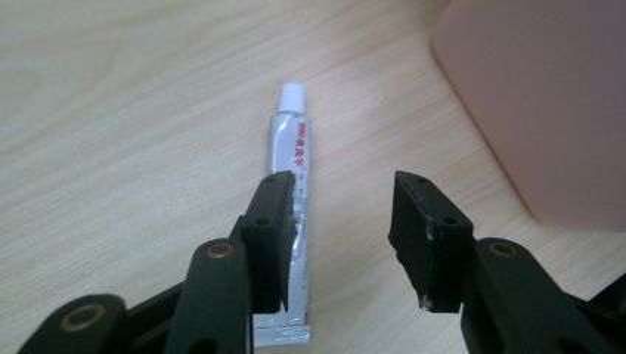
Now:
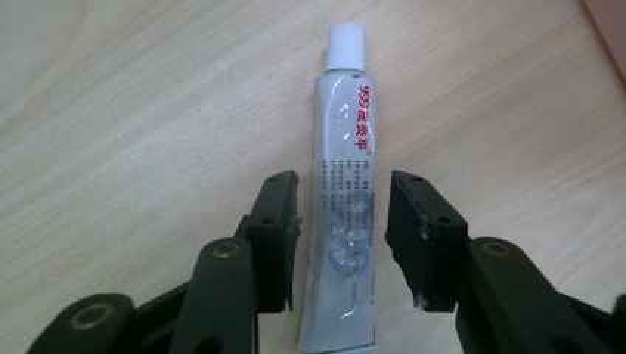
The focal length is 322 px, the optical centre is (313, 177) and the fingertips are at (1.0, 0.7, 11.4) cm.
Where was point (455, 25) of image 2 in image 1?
[371, 92]
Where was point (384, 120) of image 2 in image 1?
[318, 152]
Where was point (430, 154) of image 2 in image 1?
[353, 178]
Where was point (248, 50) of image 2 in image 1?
[225, 98]
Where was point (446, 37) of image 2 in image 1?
[365, 99]
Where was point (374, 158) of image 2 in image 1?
[308, 174]
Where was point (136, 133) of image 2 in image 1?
[133, 150]
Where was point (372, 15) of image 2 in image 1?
[314, 82]
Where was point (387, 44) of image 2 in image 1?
[323, 102]
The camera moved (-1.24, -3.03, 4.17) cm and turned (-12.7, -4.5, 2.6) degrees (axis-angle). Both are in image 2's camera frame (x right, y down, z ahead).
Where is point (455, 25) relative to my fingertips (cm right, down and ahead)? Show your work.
Same point in image 1: (371, 92)
Lens distortion: small
Corrected for the turn = (371, 92) rotated by (12.7, 4.5, -2.6) degrees = (398, 3)
Parallax in x = 398 - 455 = -57 px
Pixels from centre = 398 - 313 = 85 px
Depth = (focal length * move right - pixels from centre * move ahead) / parallax = (322 * (-1.24) - 85 * 4.17) / (-57) = (-399.28 - 354.45) / (-57) = -753.73 / (-57) = 13.2 cm
Right of the camera = (x - centre x) * depth / focal length = (455 - 313) * 13.2 / 322 = 5.8 cm
Down from the camera = (y - centre y) * depth / focal length = (25 - 177) * 13.2 / 322 = -6.2 cm
From the fingertips = (right, down, depth) - fingertips = (5.8, -6.2, 13.2) - (1.0, 0.7, 11.4) = (4.8, -6.9, 1.8) cm
Between the fingers? no
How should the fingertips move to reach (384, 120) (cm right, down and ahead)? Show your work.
Same point in image 1: (318, 152)
Lens distortion: small
Corrected for the turn = (318, 152) rotated by (12.7, 4.5, -2.6) degrees = (341, 77)
Parallax in x = 341 - 384 = -43 px
Pixels from centre = 341 - 313 = 28 px
Depth = (focal length * move right - pixels from centre * move ahead) / parallax = (322 * (-1.24) - 28 * 4.17) / (-43) = (-399.28 - 116.76) / (-43) = -516.04 / (-43) = 12.0 cm
Right of the camera = (x - centre x) * depth / focal length = (384 - 313) * 12.0 / 322 = 2.6 cm
Down from the camera = (y - centre y) * depth / focal length = (120 - 177) * 12.0 / 322 = -2.1 cm
From the fingertips = (right, down, depth) - fingertips = (2.6, -2.1, 12.0) - (1.0, 0.7, 11.4) = (1.6, -2.8, 0.6) cm
Between the fingers? no
